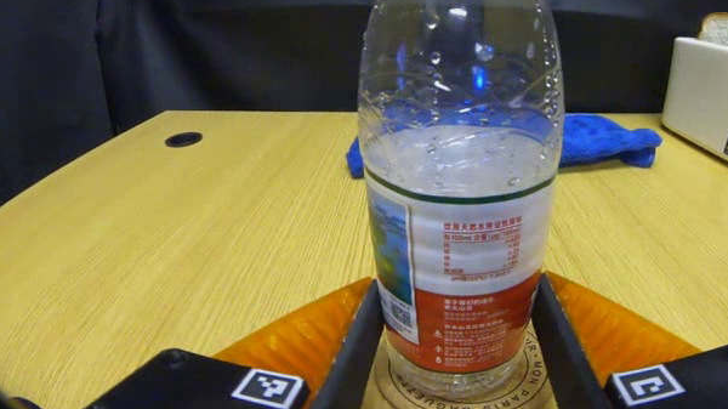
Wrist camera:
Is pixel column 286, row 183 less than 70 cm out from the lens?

yes

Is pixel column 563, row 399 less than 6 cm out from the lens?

no

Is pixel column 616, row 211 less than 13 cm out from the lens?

no

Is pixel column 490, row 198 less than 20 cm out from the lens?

yes

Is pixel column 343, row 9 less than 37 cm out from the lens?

no

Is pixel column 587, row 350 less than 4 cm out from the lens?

no

